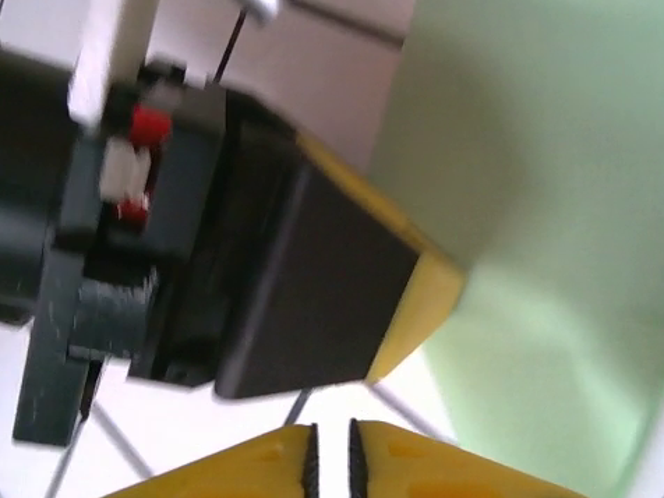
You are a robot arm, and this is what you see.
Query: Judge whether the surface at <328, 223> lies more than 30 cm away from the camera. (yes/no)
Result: No
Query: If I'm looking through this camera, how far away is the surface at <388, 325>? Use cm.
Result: Estimated at 12.9 cm.
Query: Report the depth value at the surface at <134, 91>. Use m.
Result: Approximately 0.105 m.
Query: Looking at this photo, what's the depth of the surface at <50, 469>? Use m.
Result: I'd estimate 0.275 m.
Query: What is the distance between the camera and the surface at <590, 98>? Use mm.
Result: 144 mm, roughly.
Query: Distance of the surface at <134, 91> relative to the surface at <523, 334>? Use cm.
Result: approx 11.5 cm
